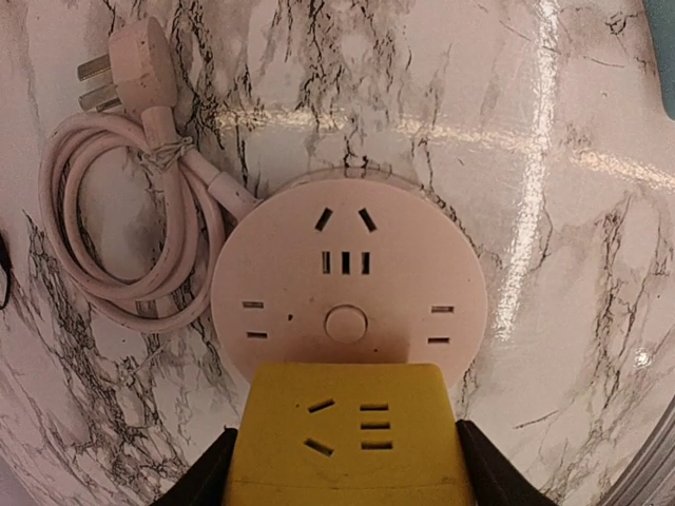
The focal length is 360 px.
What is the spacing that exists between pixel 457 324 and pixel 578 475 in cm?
20.5

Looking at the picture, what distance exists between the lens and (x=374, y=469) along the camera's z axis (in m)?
0.072

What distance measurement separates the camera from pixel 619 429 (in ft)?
0.568

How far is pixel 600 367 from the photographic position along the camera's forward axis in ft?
0.512

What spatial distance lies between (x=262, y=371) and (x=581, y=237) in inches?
5.51

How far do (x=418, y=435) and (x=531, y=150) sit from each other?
11.2 centimetres

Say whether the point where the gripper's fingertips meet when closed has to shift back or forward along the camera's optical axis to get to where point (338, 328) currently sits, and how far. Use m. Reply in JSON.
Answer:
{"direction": "forward", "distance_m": 0.029}

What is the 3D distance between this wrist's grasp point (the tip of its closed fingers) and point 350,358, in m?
0.038

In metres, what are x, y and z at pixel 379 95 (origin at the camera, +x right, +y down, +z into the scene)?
(0.013, -0.061, 0.122)

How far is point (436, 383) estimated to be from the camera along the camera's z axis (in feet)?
0.319

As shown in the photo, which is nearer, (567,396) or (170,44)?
(170,44)

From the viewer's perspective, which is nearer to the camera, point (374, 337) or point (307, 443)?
point (307, 443)

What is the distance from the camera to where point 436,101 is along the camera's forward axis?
121mm

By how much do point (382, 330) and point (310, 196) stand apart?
0.052 m

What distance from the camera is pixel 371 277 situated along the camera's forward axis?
0.115m

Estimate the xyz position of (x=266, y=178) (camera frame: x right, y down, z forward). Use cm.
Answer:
(-3.1, -3.2, 13.6)

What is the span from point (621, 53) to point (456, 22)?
0.255 ft

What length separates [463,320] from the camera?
11.8 centimetres

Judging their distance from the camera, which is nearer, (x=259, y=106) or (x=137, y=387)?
(x=259, y=106)

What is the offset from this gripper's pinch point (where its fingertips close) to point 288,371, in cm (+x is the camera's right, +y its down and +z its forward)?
(-1.8, -2.0, 0.9)

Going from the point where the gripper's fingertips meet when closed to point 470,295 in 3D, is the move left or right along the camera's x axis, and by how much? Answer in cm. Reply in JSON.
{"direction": "right", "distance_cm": 4.2}

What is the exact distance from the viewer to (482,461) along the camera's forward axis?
70mm

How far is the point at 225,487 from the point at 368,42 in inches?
5.83

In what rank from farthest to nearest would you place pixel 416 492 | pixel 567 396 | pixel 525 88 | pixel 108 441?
pixel 108 441 > pixel 567 396 > pixel 525 88 > pixel 416 492

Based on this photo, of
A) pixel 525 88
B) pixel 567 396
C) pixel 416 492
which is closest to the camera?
pixel 416 492

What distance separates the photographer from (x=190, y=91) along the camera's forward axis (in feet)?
0.409

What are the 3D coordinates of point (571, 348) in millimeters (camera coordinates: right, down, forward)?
(115, 45, 153)
